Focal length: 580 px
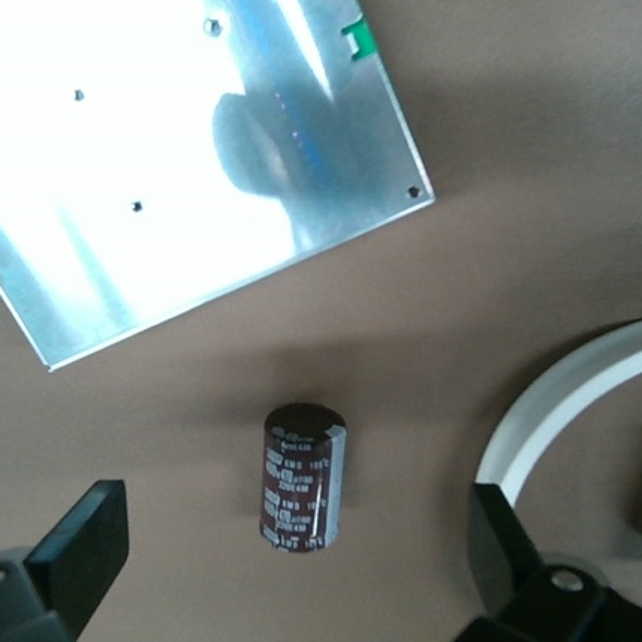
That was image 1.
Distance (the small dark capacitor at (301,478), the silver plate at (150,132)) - 12.3 centimetres
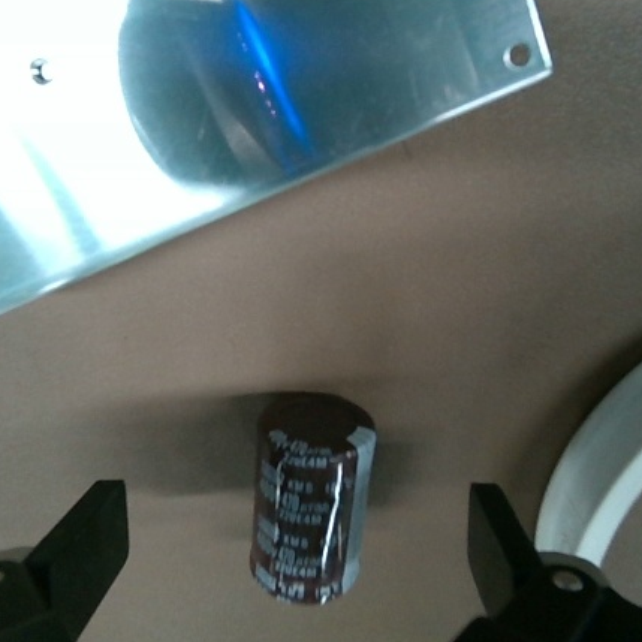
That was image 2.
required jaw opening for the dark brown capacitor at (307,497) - 2.8 centimetres
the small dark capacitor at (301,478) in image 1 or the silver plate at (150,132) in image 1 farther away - the small dark capacitor
